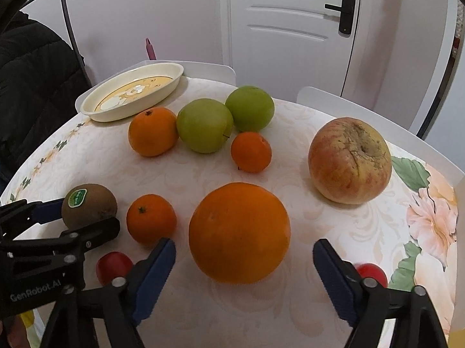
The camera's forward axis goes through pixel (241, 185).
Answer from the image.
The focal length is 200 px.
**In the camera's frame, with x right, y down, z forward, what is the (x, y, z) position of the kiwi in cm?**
-11.5, 1.1, 11.5

